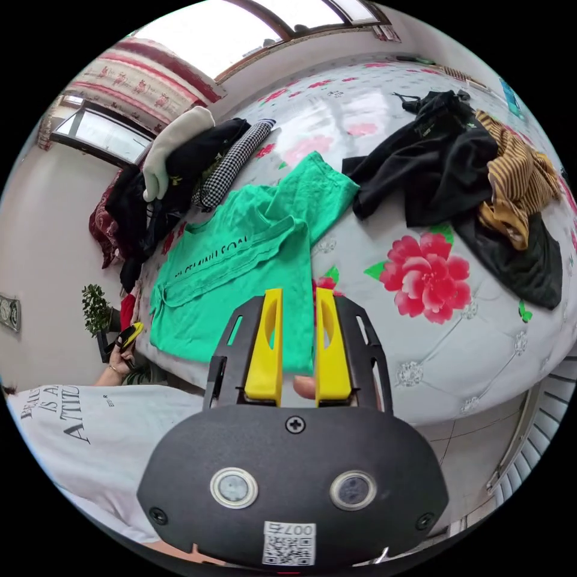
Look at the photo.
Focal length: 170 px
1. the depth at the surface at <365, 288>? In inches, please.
9.4 inches.
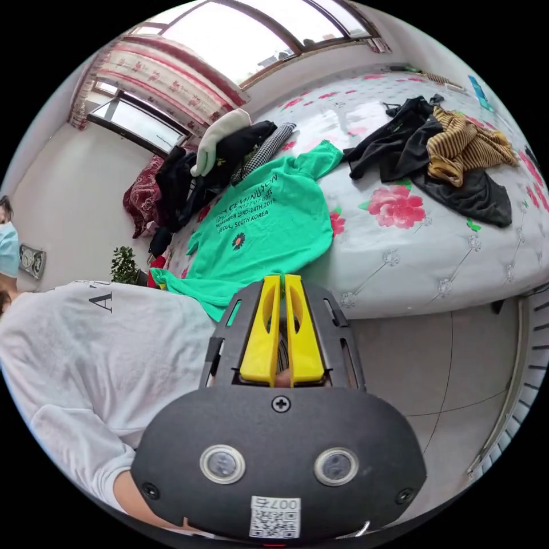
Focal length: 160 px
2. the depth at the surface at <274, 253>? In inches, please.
16.9 inches.
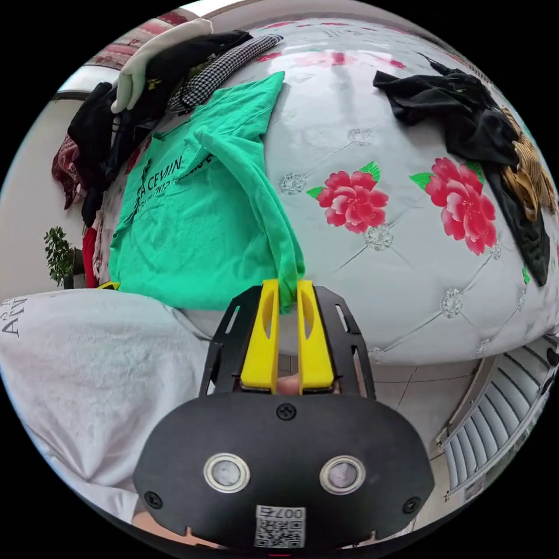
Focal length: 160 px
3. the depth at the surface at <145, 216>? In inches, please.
11.5 inches.
